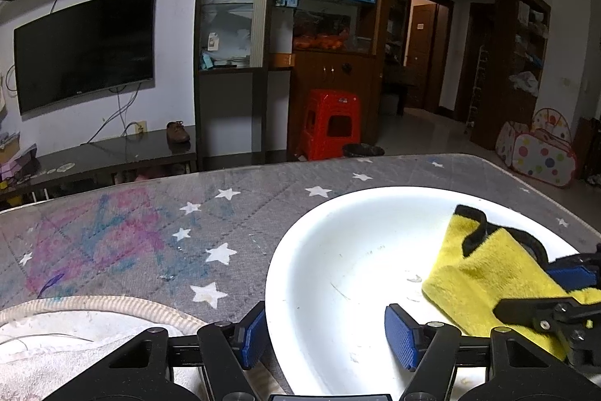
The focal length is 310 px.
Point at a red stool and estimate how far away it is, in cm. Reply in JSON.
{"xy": [331, 122], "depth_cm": 194.4}
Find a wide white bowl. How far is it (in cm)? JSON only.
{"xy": [361, 253], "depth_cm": 21.3}
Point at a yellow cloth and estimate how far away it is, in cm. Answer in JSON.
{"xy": [467, 286], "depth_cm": 17.4}
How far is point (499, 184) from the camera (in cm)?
40.1
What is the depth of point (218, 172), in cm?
33.7
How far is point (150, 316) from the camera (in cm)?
15.7
